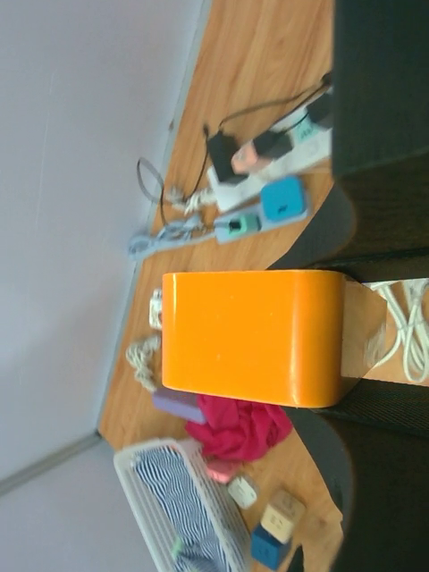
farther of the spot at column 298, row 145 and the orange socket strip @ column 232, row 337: the spot at column 298, row 145
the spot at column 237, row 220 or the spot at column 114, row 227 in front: the spot at column 237, row 220
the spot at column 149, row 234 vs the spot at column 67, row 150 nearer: the spot at column 67, row 150
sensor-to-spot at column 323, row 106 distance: 48.8cm
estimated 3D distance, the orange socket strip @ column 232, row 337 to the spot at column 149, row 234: 76.5cm
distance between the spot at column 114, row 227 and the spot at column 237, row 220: 29.8cm
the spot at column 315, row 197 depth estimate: 59.2cm
